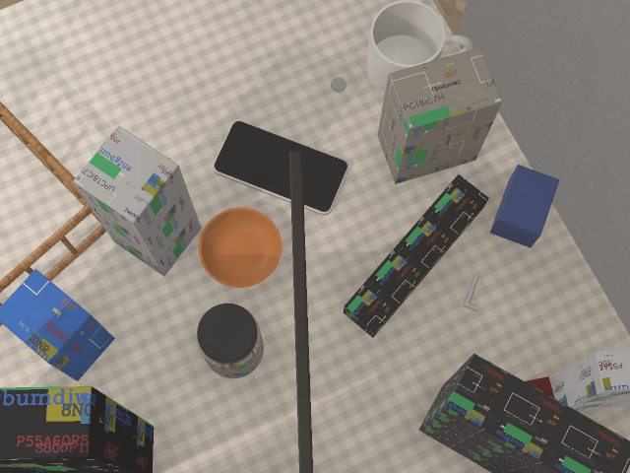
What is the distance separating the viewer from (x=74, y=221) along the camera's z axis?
1.010m

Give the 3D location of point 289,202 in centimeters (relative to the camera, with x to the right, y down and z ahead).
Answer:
(-2.9, -3.9, 110.3)

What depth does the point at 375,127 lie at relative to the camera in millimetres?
1134

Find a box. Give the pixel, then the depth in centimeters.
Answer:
(54,325), 93.6 centimeters

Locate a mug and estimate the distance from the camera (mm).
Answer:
(407,39), 1164 mm

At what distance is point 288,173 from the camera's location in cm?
110.8

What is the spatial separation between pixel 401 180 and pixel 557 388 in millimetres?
293

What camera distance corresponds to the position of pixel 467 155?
1094 mm

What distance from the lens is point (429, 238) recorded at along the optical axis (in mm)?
1056

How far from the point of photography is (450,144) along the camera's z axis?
1.040m

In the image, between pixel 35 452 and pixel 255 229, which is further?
pixel 255 229

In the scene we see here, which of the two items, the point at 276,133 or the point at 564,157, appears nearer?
the point at 276,133

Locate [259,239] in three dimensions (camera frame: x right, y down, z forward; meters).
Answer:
(-0.064, 0.004, 1.088)

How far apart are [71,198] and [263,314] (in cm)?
26.4

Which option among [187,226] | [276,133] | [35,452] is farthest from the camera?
[276,133]

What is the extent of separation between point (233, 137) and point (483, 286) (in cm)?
33.8

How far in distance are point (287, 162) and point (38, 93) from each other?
31.4cm

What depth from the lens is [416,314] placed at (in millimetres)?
1069

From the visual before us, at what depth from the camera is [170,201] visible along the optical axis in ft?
3.099
